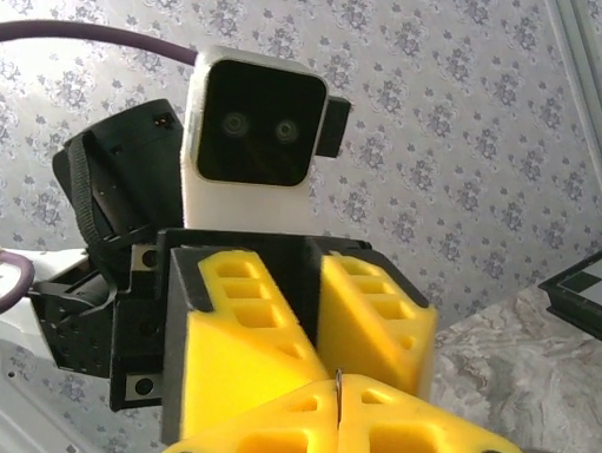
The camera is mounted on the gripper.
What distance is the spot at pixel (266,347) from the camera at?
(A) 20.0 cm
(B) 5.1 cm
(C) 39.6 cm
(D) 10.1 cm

(D) 10.1 cm

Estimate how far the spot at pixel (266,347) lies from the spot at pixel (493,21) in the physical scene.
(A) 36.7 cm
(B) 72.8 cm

(B) 72.8 cm

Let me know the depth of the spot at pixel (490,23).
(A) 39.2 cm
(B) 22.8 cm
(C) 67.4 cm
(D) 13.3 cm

(C) 67.4 cm

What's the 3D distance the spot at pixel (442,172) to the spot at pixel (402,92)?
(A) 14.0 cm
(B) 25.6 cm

(A) 14.0 cm

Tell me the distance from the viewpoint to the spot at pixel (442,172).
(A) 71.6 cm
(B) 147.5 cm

(A) 71.6 cm

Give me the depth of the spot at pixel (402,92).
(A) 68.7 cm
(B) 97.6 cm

(A) 68.7 cm

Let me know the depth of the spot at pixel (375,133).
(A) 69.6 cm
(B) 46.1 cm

(A) 69.6 cm

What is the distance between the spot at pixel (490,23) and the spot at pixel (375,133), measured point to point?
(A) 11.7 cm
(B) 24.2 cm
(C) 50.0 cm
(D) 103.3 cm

(B) 24.2 cm

